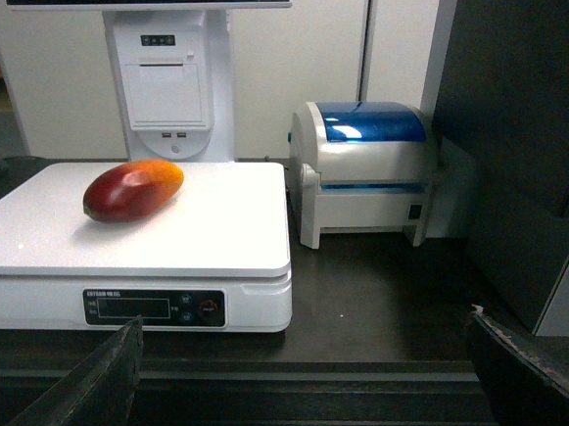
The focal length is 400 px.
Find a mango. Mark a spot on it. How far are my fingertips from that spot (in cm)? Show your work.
Where the fingertips would meet: pixel (299, 331), depth ≈ 10.1 cm
Mango: pixel (132, 189), depth ≈ 39.6 cm
Ahead = object depth − fingertip depth = 39.6 − 10.1 = 29.5 cm
Right of the fingertips ≈ -14.0 cm
Down from the fingertips ≈ -7.5 cm
Distance = √(ahead² + right² + down²) = √(29.5² + (-14.0)² + (-7.5)²) = 33.5 cm
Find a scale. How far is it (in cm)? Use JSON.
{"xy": [52, 281], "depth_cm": 36.2}
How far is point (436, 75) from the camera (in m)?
0.486
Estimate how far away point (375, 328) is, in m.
0.413
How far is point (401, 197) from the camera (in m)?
0.510
